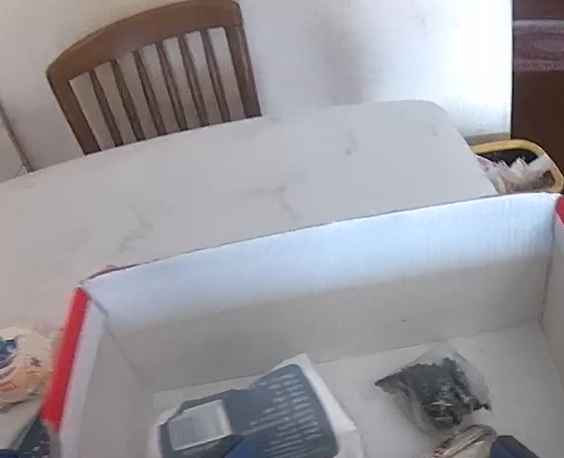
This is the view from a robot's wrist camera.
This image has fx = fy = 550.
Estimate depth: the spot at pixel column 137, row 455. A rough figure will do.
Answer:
31 centimetres from the camera.
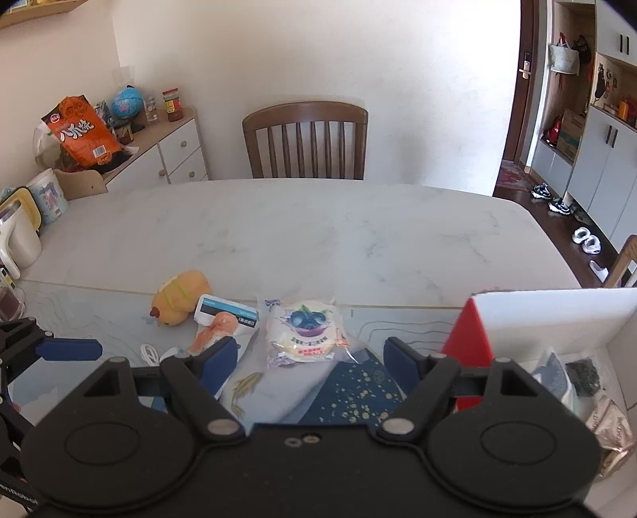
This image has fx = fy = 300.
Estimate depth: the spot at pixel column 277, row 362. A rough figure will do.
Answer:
27 centimetres from the camera.
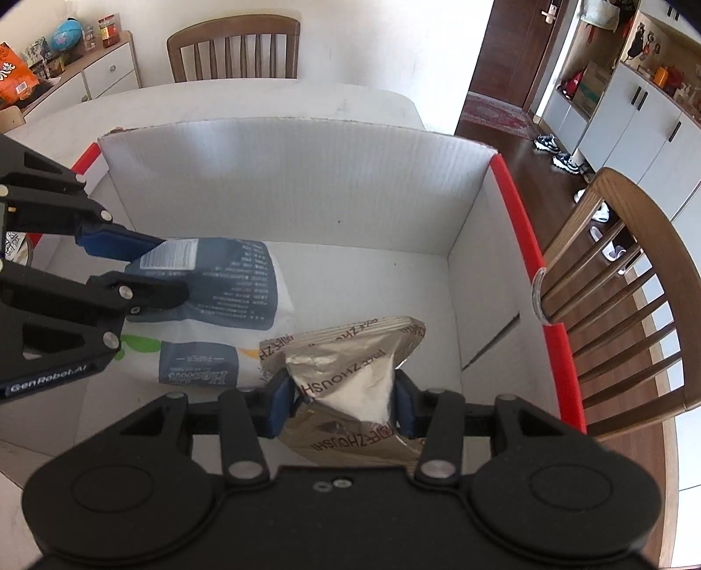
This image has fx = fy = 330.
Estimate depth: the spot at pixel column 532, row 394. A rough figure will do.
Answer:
12 centimetres from the camera.
